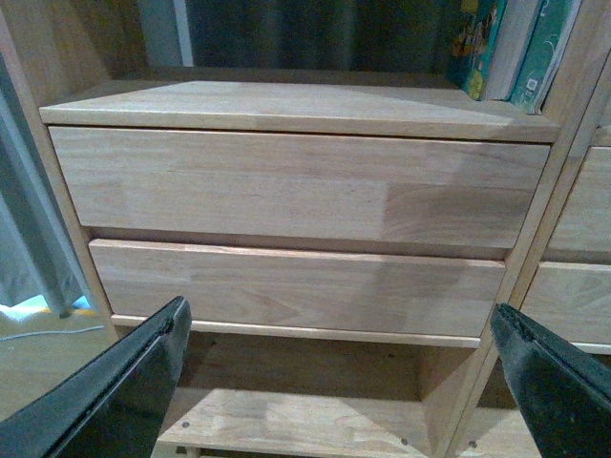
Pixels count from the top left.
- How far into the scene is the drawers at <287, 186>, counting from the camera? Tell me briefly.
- Looking through the camera, the drawers at <287, 186> is about 0.435 m away.
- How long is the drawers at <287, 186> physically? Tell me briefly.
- The physical length of the drawers at <287, 186> comes to roughly 0.544 m.
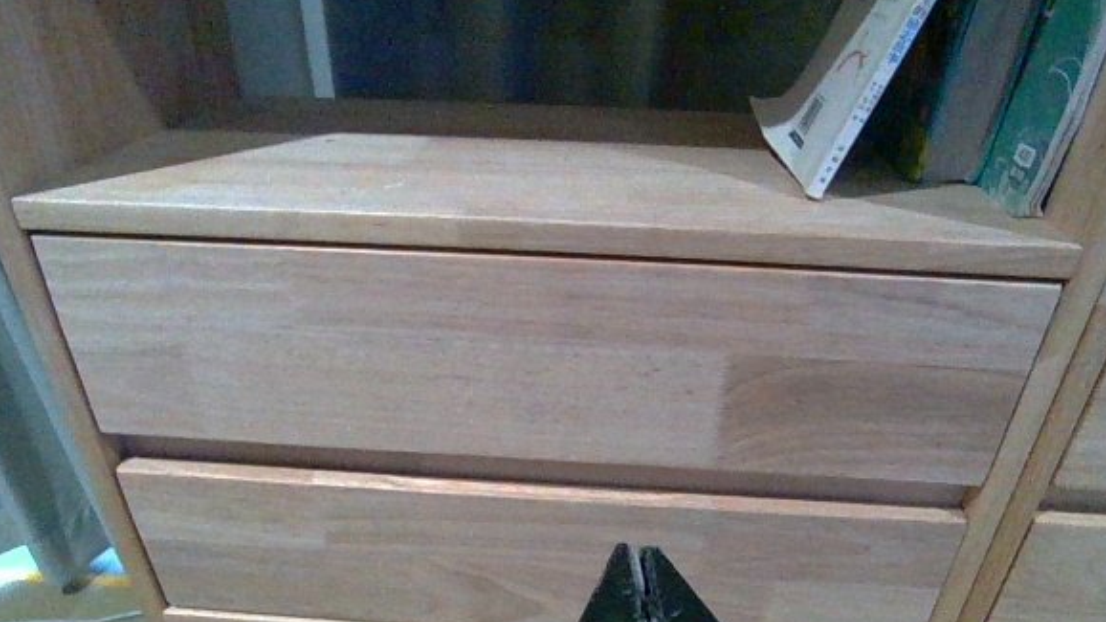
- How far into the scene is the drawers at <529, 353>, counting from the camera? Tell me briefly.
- Looking through the camera, the drawers at <529, 353> is about 0.424 m away.
